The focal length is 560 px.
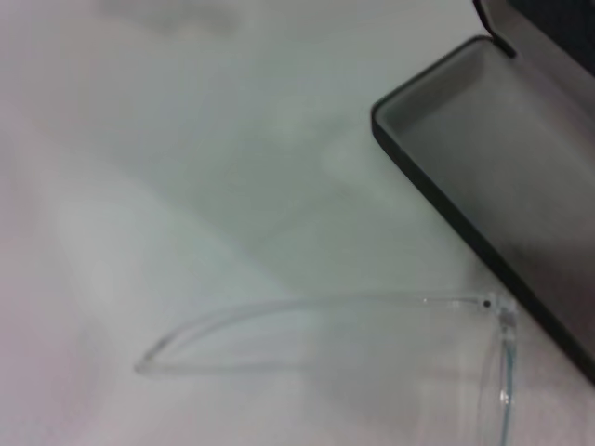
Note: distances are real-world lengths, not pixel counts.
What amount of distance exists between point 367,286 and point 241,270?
2.07 inches

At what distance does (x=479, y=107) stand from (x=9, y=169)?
0.698ft

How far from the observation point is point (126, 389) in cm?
21.9

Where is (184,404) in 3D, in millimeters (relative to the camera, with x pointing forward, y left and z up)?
(215, 45, -68)

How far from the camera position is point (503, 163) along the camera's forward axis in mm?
235

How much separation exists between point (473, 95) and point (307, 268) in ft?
0.347

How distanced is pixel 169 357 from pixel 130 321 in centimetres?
2.2

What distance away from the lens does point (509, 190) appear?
23.1 centimetres

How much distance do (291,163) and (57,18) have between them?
0.151 meters

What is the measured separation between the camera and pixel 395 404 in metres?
0.209

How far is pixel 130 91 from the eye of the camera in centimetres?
27.0

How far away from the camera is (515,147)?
0.781ft

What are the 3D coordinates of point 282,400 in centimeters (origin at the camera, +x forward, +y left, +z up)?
(21.3, 0.8, -6.6)

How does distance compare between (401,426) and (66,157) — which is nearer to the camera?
(401,426)

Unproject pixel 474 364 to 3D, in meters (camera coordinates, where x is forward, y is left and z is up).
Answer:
(0.211, -0.064, -0.052)

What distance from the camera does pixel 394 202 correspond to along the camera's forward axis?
0.238m

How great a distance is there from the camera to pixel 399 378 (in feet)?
0.696

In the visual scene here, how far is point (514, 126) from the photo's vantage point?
0.241m

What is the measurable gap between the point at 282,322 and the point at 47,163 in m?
0.133
